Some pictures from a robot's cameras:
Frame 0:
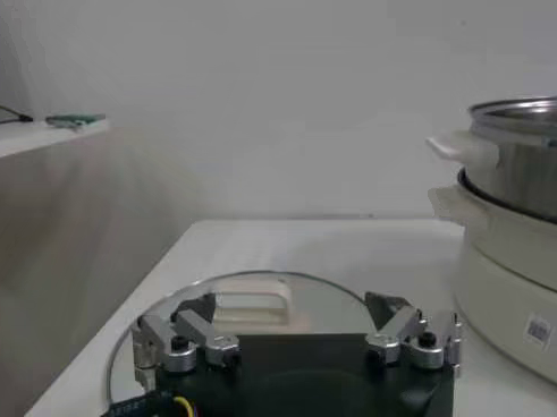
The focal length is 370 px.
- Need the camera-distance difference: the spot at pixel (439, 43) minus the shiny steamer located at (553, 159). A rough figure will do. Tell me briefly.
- It's 13 inches farther away.
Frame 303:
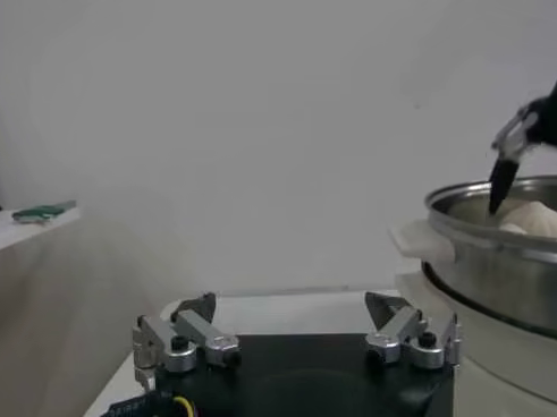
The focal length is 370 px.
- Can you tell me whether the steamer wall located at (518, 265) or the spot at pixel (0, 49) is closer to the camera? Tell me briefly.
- I'd say the steamer wall located at (518, 265).
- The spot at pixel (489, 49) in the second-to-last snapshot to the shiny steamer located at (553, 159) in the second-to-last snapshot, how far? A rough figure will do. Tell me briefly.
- They're about 16 inches apart.
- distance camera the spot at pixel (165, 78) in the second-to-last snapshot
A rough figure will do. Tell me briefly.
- Estimated at 26 inches.
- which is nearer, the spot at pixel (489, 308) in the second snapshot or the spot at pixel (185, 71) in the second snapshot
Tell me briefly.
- The nearer one is the spot at pixel (489, 308) in the second snapshot.
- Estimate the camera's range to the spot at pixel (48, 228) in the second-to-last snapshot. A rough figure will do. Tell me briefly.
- Roughly 32 inches.
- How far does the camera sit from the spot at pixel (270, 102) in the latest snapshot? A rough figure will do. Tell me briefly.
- Close to 25 inches.
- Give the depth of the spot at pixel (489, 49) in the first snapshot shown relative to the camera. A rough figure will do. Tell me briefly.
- It's about 23 inches away.
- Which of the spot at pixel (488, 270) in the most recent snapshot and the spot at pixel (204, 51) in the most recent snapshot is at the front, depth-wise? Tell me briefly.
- It's the spot at pixel (488, 270) in the most recent snapshot.
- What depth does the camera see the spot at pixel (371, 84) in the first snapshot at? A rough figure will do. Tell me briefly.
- The depth is 25 inches.
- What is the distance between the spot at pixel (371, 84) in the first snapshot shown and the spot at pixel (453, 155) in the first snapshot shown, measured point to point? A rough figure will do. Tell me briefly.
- About 13 inches, straight-line.
